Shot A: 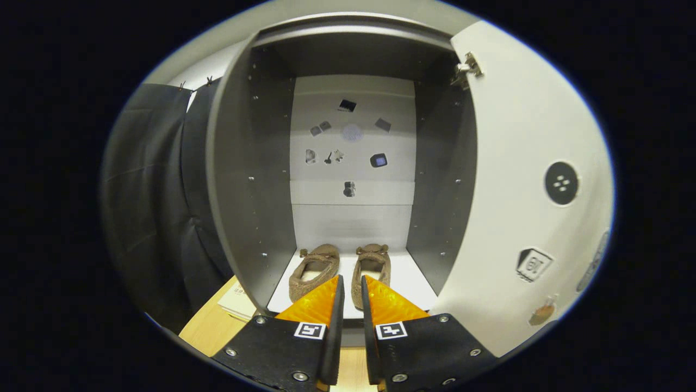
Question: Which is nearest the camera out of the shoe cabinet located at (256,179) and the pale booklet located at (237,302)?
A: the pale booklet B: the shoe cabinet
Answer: B: the shoe cabinet

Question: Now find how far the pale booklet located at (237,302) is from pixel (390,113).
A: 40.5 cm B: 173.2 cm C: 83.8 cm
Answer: C: 83.8 cm

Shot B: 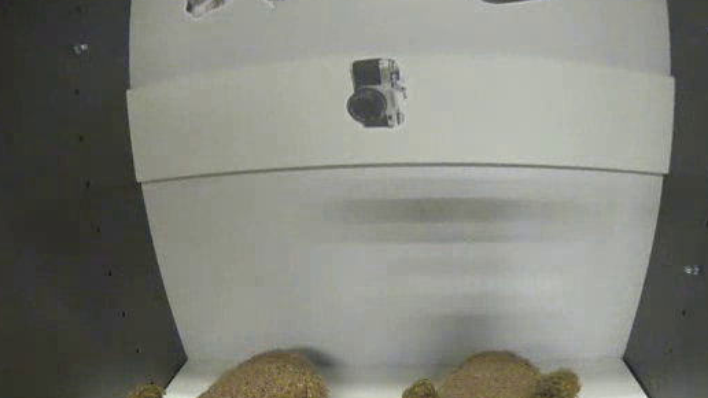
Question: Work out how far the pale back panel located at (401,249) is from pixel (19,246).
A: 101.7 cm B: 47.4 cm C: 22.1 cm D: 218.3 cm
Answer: C: 22.1 cm

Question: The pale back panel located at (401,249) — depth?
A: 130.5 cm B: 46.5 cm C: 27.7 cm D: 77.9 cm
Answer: C: 27.7 cm

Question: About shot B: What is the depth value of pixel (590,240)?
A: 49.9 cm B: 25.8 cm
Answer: B: 25.8 cm

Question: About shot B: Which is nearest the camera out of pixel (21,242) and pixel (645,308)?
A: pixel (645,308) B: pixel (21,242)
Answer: B: pixel (21,242)

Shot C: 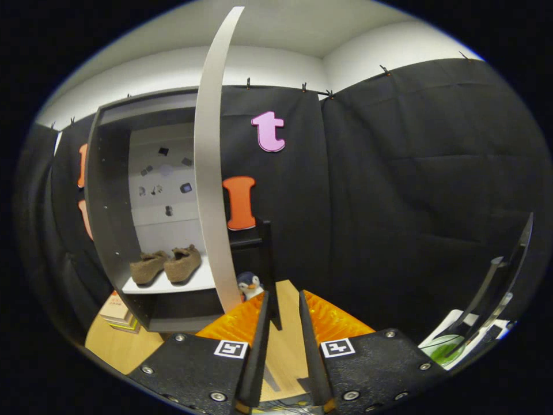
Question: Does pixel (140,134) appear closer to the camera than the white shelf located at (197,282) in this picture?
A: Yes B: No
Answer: B: No

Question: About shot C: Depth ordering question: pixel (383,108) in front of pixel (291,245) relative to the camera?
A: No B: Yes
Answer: B: Yes

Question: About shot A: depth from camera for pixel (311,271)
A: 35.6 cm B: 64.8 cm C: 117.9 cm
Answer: A: 35.6 cm

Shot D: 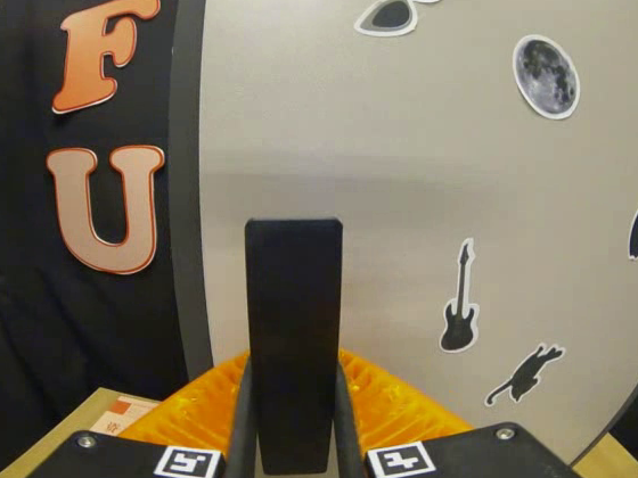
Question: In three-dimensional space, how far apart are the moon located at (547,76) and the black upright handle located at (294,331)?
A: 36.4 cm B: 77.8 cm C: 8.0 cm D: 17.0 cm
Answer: D: 17.0 cm

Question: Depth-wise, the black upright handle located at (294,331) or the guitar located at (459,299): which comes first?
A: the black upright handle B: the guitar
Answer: A: the black upright handle

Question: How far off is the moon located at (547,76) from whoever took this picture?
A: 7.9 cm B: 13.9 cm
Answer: B: 13.9 cm

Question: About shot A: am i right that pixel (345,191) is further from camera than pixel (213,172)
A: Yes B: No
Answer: A: Yes

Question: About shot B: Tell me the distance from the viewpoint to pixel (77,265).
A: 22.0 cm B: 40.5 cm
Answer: A: 22.0 cm

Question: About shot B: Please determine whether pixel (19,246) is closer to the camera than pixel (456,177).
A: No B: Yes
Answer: B: Yes

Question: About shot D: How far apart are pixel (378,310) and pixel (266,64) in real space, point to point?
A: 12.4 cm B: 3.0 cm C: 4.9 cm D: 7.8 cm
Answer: A: 12.4 cm

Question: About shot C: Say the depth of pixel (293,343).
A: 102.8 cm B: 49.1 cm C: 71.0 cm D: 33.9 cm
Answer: B: 49.1 cm

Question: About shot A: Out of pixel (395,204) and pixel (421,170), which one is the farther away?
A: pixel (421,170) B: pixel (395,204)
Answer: B: pixel (395,204)

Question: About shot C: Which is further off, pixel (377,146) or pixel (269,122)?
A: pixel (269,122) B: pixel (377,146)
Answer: A: pixel (269,122)

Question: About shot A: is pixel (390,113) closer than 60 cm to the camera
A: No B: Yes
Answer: B: Yes

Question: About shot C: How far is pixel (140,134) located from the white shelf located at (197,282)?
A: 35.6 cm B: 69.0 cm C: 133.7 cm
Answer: B: 69.0 cm

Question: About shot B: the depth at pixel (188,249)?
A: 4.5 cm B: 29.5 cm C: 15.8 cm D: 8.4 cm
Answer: B: 29.5 cm

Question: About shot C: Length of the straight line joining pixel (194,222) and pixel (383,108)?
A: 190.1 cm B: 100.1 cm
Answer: B: 100.1 cm

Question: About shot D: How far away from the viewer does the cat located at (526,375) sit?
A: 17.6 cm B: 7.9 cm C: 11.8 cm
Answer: A: 17.6 cm

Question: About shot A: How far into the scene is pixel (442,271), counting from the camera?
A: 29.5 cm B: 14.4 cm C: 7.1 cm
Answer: A: 29.5 cm

